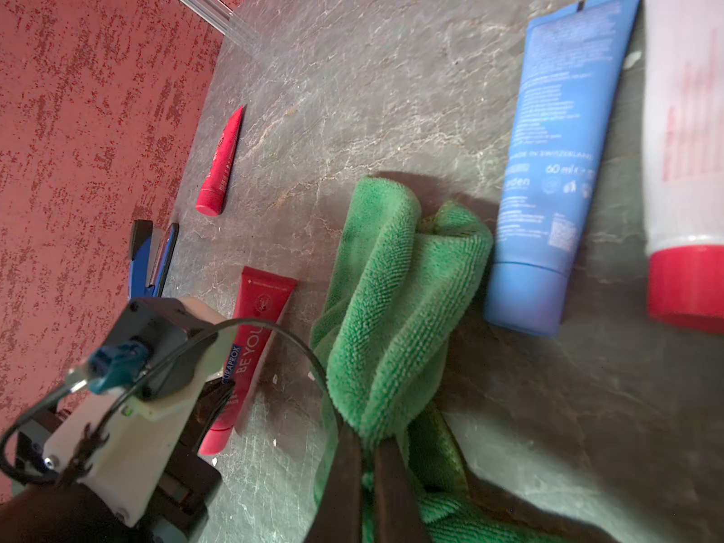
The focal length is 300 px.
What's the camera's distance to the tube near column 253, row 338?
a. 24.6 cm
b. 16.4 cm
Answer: a
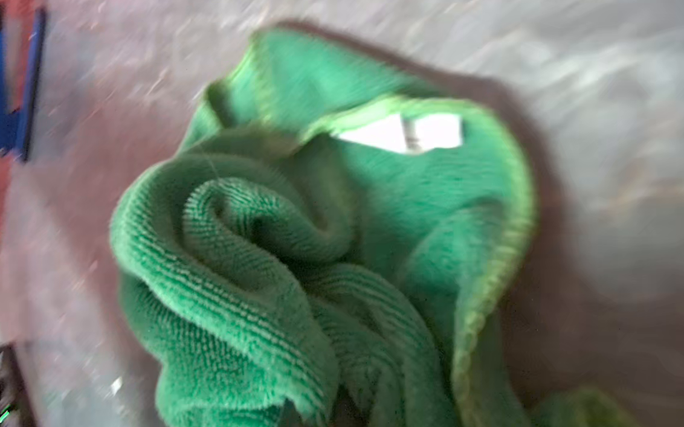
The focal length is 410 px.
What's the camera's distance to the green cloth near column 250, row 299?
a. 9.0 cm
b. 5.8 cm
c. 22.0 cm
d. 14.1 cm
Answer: a
